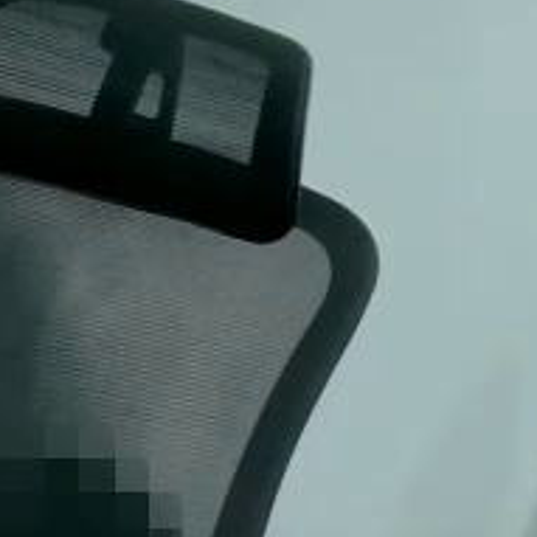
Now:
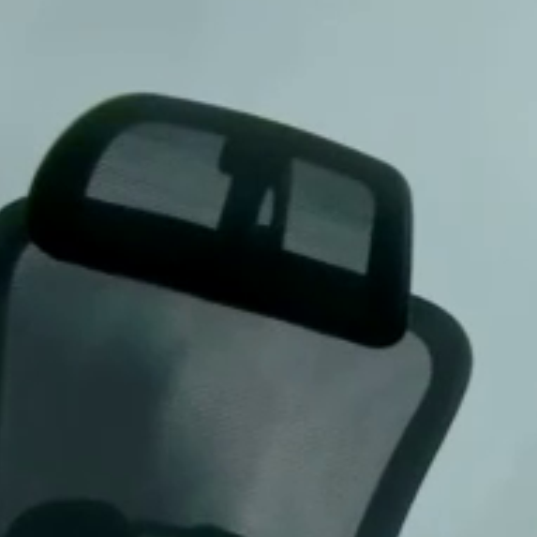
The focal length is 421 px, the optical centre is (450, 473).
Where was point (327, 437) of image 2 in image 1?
[210, 350]
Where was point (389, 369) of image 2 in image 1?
[281, 270]
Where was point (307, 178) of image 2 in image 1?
[200, 58]
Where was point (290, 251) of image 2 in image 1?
[177, 141]
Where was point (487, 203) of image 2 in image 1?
[425, 140]
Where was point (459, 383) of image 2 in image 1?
[363, 287]
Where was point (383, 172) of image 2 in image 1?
[282, 47]
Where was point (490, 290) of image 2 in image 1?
[425, 232]
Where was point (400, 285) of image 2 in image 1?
[289, 172]
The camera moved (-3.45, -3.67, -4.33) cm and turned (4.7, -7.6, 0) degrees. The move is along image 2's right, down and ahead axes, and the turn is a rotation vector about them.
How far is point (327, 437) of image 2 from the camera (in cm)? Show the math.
Match in image 1: (210, 350)
Lens distortion: too large to triangulate
Depth ≈ 36.5 cm
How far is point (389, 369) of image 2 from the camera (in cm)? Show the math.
Match in image 1: (281, 270)
Lens distortion: too large to triangulate
Depth ≈ 37.6 cm
